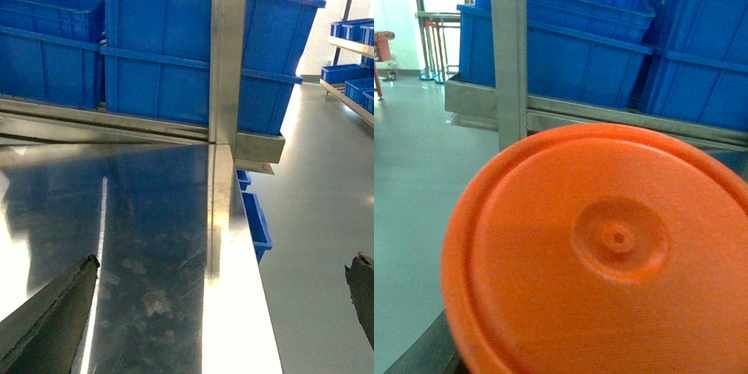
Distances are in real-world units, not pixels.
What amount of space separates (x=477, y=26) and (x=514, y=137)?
0.269 metres

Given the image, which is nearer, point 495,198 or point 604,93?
point 495,198

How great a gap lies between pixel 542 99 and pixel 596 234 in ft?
2.315

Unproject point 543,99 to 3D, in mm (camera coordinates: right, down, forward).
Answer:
(-43, -207, 744)

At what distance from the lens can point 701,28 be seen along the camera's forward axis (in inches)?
28.08

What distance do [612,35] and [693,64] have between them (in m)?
0.200

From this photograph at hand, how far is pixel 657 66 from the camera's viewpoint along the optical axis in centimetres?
77.1

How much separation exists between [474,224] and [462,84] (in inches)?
28.08

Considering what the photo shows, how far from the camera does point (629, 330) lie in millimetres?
66

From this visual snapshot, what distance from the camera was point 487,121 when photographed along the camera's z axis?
749 mm

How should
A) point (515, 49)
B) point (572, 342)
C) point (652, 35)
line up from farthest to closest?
point (652, 35), point (515, 49), point (572, 342)

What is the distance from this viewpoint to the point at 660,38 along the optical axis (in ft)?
2.536

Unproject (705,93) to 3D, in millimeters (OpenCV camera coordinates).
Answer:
(349, -226, 782)

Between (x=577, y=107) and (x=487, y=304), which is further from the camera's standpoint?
(x=577, y=107)

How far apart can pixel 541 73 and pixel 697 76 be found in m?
0.371

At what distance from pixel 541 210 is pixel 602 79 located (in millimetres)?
789

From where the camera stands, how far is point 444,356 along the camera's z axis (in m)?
0.066

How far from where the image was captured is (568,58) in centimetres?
78.0

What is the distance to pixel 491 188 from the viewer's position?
7.7 centimetres

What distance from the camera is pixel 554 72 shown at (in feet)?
2.615

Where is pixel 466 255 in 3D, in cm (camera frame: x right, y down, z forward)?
(-2.2, 1.5, 7.0)

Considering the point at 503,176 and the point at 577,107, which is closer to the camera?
the point at 503,176

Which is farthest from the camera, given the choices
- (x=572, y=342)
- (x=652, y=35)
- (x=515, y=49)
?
(x=652, y=35)
